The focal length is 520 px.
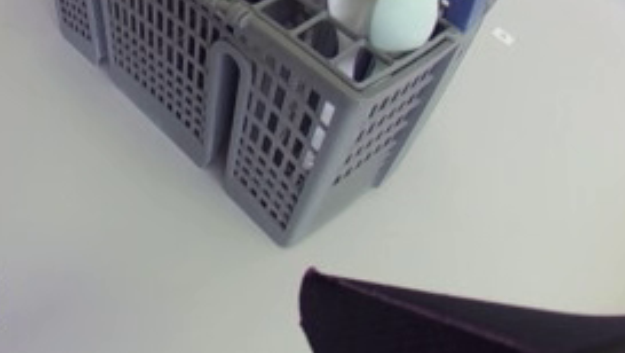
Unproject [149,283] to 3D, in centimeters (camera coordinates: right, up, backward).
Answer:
(-7.5, -5.1, -23.3)

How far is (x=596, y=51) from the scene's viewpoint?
17.29 inches

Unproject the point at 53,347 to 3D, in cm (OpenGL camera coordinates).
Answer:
(-11.1, -7.9, -20.4)

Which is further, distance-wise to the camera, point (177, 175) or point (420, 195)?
point (420, 195)

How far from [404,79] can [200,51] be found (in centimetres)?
9.0

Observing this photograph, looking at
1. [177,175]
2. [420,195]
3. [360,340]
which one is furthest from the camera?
[420,195]

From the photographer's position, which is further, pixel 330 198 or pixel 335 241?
pixel 335 241

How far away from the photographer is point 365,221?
280 mm

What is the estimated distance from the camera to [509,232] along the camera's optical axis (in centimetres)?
29.9

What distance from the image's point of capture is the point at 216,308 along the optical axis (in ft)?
0.77

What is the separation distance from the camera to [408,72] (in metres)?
0.17

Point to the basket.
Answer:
[220, 37]

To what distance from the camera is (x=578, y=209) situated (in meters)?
0.32

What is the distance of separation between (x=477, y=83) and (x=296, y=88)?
0.740 ft

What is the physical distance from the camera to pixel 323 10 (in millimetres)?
178

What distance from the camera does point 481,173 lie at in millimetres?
318

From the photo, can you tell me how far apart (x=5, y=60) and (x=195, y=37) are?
0.541ft

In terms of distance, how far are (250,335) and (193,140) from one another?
10.2 cm
